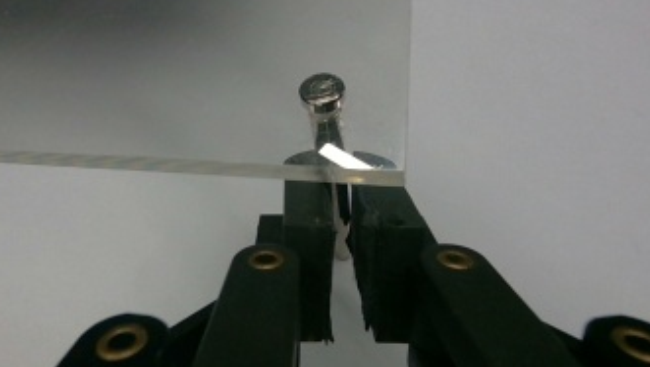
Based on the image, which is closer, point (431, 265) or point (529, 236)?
point (431, 265)

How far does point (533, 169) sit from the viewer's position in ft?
0.491

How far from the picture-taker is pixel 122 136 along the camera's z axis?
154 millimetres

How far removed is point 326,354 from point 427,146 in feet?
0.257

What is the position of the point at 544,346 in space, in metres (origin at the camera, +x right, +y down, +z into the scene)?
(0.028, 0.021, 0.056)

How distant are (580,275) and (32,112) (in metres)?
0.201

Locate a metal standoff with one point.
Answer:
(323, 124)

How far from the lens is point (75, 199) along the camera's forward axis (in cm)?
13.0

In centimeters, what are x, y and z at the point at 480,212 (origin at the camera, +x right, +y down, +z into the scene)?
(4.9, 0.9, 13.8)

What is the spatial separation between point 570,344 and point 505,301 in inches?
0.41

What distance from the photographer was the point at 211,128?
0.518 feet

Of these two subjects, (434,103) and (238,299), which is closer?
(238,299)

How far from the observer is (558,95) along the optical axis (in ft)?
0.560

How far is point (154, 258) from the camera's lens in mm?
122

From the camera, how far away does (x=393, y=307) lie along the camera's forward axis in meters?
0.078

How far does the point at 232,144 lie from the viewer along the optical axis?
152mm

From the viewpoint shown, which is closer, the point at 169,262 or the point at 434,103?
the point at 169,262

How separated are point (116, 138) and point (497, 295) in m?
0.139
